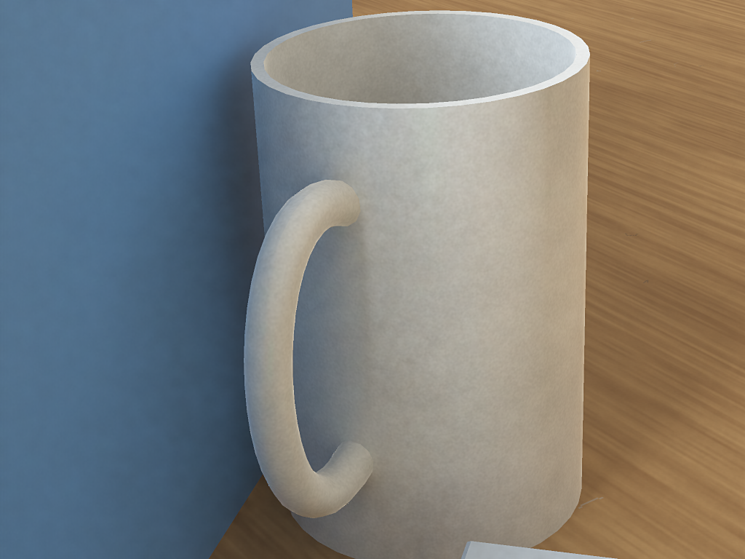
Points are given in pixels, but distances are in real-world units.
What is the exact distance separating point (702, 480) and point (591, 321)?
94 mm

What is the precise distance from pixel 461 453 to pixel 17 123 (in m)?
0.134

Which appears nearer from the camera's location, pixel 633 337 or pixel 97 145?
pixel 97 145

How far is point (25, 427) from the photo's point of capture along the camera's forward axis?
26.5 centimetres

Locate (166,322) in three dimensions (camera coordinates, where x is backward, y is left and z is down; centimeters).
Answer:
(-32.2, 4.5, 0.9)

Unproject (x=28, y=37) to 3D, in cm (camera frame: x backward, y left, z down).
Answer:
(-25.5, 6.0, -4.2)

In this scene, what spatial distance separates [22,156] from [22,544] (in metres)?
0.070

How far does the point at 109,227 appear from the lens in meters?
0.291

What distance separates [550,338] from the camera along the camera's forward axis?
13.25 inches

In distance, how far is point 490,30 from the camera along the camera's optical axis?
0.365m

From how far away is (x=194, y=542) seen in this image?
1.142 feet

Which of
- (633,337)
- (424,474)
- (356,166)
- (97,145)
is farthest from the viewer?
(633,337)

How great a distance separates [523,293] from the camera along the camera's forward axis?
0.326m

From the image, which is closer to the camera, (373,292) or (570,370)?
(373,292)

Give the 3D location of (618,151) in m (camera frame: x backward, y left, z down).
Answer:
(-0.601, -0.100, -0.052)

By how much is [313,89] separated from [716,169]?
0.260 meters

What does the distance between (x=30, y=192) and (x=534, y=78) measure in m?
0.146

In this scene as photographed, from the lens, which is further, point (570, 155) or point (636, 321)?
point (636, 321)

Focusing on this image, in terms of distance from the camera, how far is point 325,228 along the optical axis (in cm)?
30.3

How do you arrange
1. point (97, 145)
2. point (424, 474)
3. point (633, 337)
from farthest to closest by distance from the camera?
1. point (633, 337)
2. point (424, 474)
3. point (97, 145)

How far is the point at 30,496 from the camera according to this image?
269 mm

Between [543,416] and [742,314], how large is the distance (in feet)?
0.474

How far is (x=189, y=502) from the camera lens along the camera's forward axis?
1.125 feet
